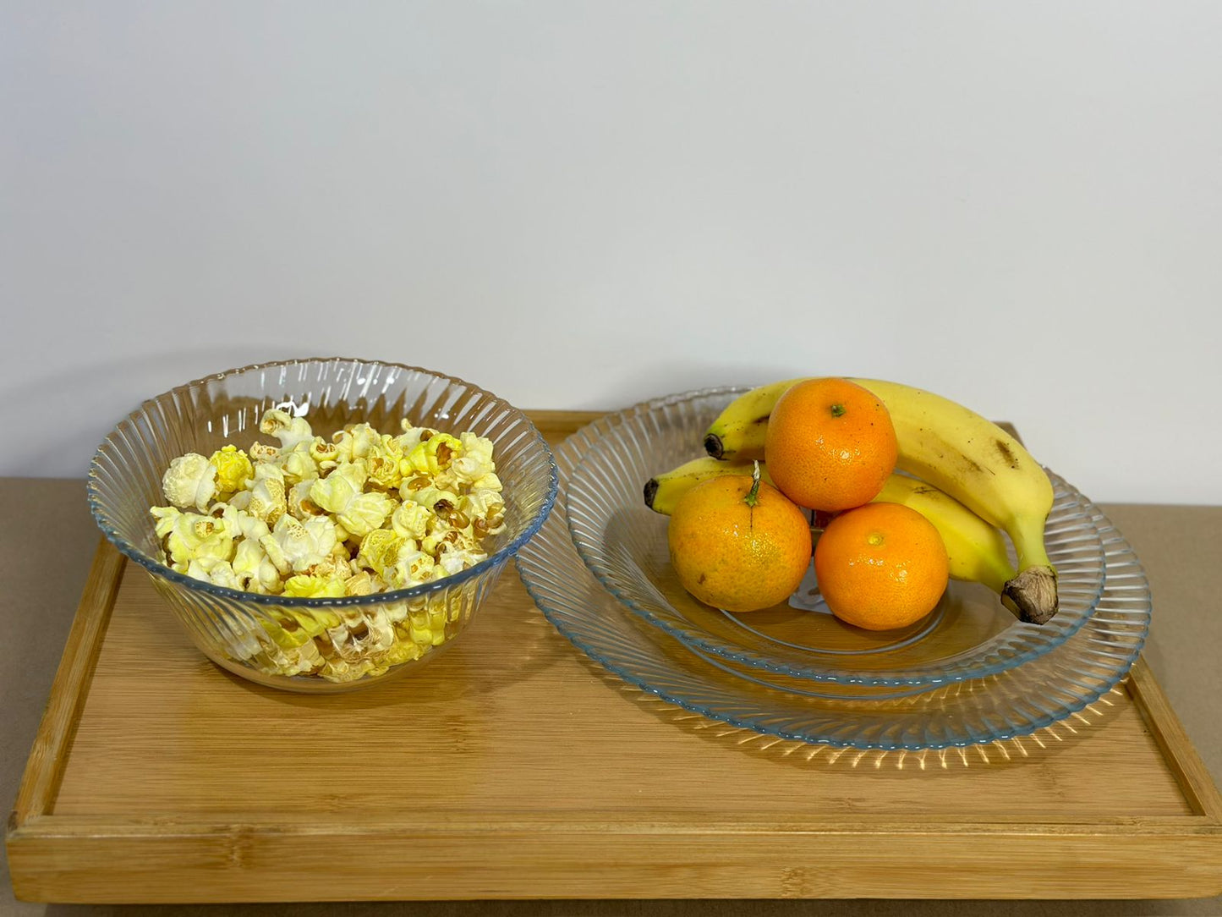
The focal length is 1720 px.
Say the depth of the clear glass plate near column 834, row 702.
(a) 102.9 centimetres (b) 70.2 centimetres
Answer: b
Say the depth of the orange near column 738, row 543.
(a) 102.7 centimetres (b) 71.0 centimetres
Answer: b
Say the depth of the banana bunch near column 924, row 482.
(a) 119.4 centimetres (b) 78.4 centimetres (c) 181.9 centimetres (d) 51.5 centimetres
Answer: b
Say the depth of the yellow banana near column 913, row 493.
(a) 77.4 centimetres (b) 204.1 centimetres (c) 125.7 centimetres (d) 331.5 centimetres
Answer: a
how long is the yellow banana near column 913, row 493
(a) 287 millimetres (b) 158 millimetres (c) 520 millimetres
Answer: b
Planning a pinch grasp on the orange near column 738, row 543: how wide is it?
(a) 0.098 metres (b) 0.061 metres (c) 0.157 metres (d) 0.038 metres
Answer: b
